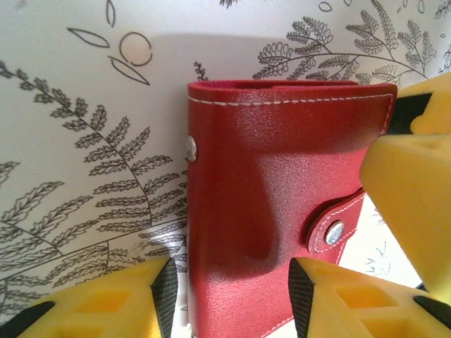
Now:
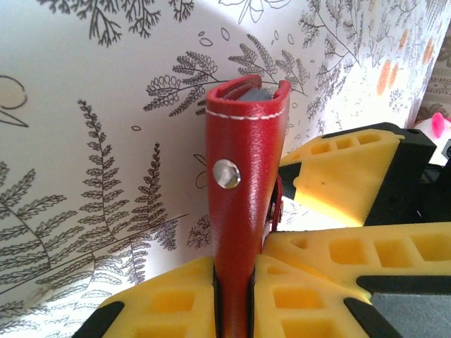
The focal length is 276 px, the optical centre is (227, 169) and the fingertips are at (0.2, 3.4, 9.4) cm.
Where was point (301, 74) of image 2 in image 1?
[426, 52]
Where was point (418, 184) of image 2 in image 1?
out of view
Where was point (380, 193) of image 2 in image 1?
out of view
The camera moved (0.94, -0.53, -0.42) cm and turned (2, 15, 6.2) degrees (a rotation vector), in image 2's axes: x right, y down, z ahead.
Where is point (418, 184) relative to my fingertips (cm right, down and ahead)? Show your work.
Match in image 1: out of view, so can't triangulate
Estimated depth ≈ 13.6 cm
Right of the camera = (x - centre x) * depth / focal length = (418 - 227) * 13.6 / 276 = 9.4 cm
Down from the camera = (y - centre y) * depth / focal length = (184 - 169) * 13.6 / 276 = 0.7 cm
From the fingertips = (right, down, depth) - fingertips = (9.4, 0.7, 13.6) - (0.2, 3.4, 9.4) = (9.2, -2.7, 4.2) cm
Between the fingers? no
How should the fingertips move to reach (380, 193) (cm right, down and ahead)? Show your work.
Match in image 1: out of view, so can't triangulate
Estimated depth ≈ 14.1 cm
Right of the camera = (x - centre x) * depth / focal length = (380 - 227) * 14.1 / 276 = 7.8 cm
Down from the camera = (y - centre y) * depth / focal length = (193 - 169) * 14.1 / 276 = 1.2 cm
From the fingertips = (right, down, depth) - fingertips = (7.8, 1.2, 14.1) - (0.2, 3.4, 9.4) = (7.6, -2.2, 4.7) cm
Between the fingers? no
